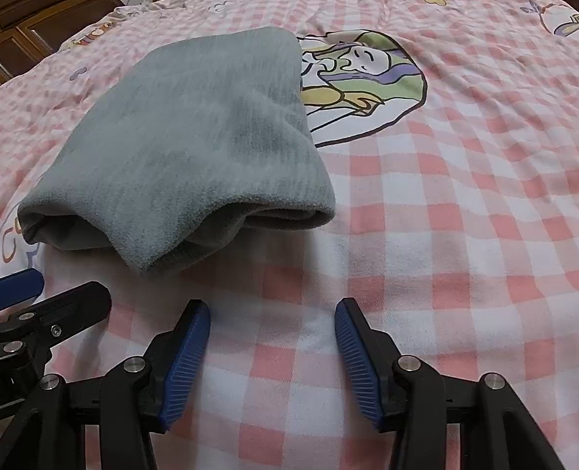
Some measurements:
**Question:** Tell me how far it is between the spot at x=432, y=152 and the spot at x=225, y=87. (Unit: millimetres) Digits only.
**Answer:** 121

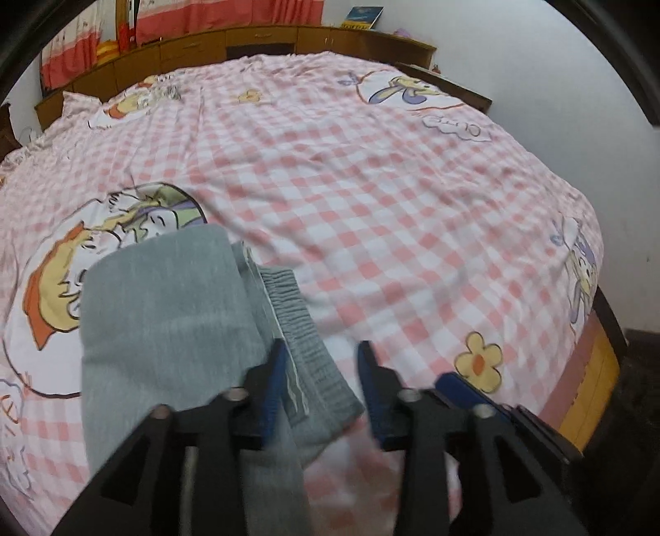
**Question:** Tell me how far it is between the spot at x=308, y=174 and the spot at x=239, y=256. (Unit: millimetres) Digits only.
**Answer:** 156

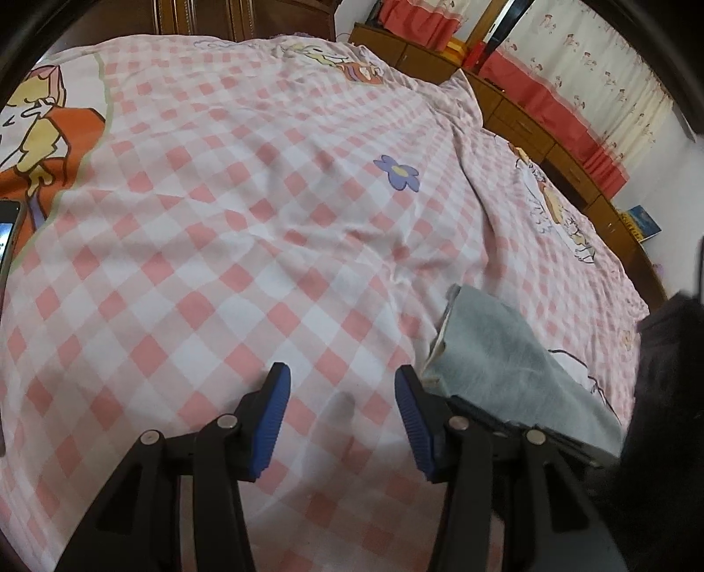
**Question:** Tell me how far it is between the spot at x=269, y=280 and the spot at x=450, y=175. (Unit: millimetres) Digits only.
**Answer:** 283

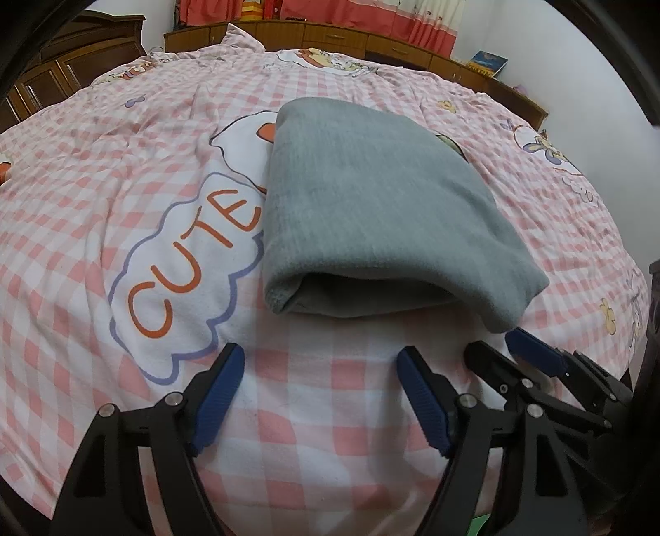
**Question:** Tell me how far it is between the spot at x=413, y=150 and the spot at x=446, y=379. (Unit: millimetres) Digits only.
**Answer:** 160

